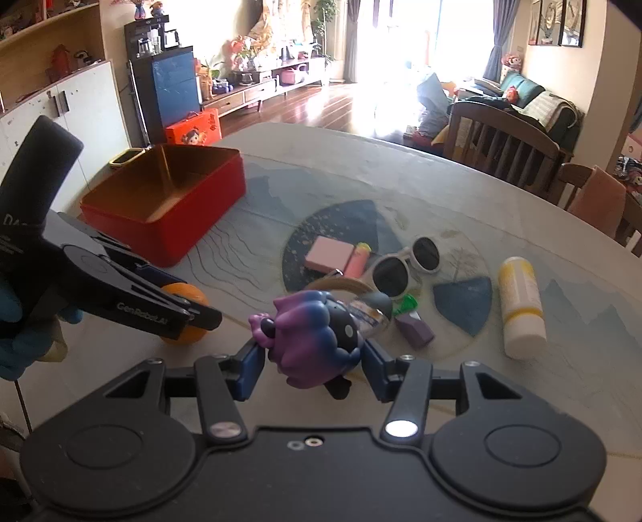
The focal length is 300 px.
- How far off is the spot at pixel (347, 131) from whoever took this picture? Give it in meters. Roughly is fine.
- Maybe 2.56 m.
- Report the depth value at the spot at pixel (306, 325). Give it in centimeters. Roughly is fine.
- I'd estimate 13 cm.
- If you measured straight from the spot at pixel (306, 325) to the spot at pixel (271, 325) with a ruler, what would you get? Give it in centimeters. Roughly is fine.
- Just about 2 cm.
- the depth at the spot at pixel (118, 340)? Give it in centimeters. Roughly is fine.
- I'd say 25 cm.
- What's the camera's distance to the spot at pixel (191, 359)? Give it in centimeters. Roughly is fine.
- Close to 24 cm.
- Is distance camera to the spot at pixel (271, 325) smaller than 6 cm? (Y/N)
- N
